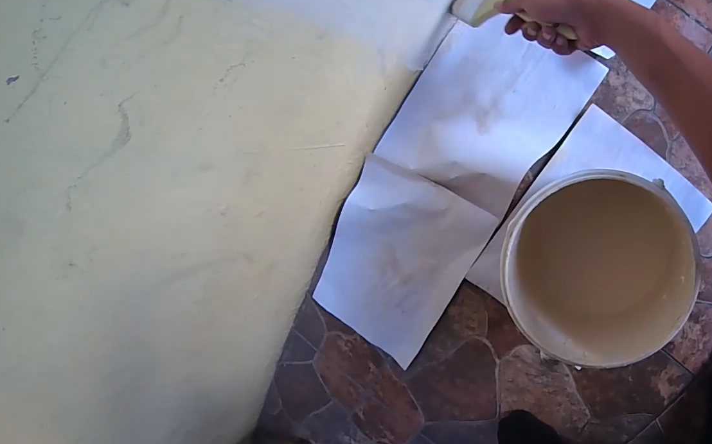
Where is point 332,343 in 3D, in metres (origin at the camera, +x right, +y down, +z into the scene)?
(-0.048, 0.219, 0.702)

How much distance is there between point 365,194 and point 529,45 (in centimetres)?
31.3

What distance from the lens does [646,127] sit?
1.251ft

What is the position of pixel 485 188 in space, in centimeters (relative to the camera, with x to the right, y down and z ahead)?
(16.1, -4.4, 47.8)

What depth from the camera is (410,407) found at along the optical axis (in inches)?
25.04

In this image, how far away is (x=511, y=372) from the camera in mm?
522

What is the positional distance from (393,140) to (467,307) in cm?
26.4

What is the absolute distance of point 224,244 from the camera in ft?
1.430

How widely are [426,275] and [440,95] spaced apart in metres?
0.263

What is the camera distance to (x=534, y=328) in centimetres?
33.6

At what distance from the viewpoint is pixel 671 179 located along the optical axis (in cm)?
36.8

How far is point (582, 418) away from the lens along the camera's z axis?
469mm

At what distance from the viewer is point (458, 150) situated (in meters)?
0.501

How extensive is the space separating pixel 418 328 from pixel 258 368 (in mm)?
356

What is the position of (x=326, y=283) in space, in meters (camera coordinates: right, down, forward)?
(-0.052, 0.104, 0.674)

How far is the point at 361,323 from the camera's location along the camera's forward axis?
650 mm
